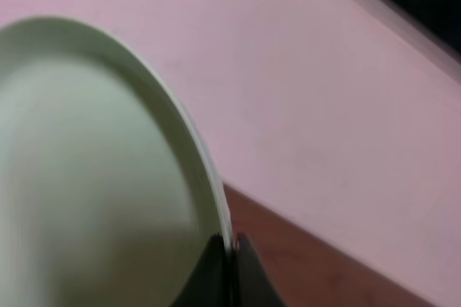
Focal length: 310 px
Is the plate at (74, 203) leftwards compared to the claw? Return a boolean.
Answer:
true
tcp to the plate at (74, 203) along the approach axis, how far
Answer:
about 3.0 centimeters
